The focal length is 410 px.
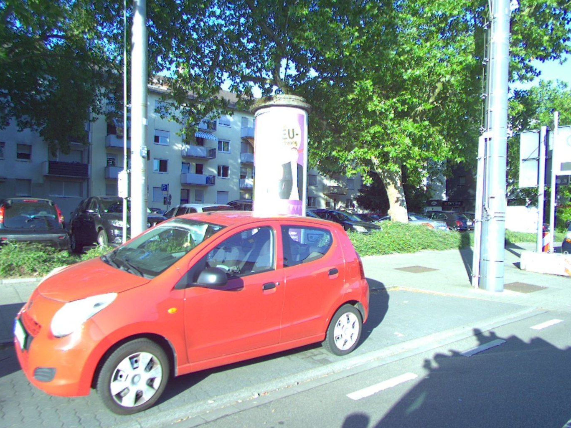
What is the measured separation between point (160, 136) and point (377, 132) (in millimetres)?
30264

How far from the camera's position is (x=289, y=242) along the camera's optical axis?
16.1 ft

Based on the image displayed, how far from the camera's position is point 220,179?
4505cm

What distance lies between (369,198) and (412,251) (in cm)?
2752

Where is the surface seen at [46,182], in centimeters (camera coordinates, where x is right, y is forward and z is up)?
(-2017, 3332, 256)

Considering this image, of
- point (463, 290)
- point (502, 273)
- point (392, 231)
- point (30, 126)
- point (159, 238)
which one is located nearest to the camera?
point (159, 238)

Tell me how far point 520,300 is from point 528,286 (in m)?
1.71

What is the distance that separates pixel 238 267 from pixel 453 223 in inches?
747

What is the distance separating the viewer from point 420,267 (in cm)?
1090

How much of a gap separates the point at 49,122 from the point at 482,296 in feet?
85.9

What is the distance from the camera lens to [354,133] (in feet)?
55.5

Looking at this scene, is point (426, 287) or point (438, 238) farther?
point (438, 238)

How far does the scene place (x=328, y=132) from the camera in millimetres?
15387

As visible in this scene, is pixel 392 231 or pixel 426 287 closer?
pixel 426 287

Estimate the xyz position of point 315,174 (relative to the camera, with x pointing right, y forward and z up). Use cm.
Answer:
(381, 5488, 496)

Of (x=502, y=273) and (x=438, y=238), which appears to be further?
(x=438, y=238)

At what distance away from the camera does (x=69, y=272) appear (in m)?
3.41

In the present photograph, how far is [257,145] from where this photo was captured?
35.9 feet

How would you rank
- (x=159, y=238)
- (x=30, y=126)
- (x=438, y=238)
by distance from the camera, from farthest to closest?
(x=30, y=126) → (x=438, y=238) → (x=159, y=238)

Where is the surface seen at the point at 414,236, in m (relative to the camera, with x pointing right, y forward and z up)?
(4.59, 15.50, -0.80)

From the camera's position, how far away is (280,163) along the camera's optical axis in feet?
35.0

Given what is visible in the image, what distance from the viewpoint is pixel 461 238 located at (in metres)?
17.6

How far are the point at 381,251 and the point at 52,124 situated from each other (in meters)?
22.4
